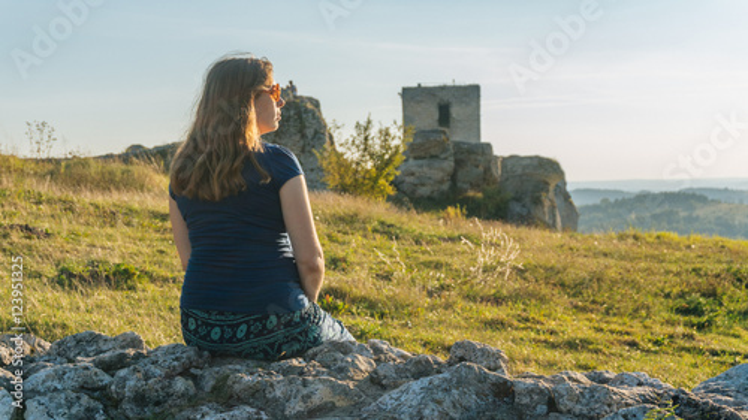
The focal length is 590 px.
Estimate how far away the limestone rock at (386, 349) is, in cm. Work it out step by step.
Edge pixels: (367, 340), (406, 360)
Actual size ≈ 27.2 cm
Apparent size = √((406 − 367)² + (360 − 340)²) = 44 px
Depth = focal length × actual size / apparent size = 590 × 27.2 / 44 = 364.7 cm
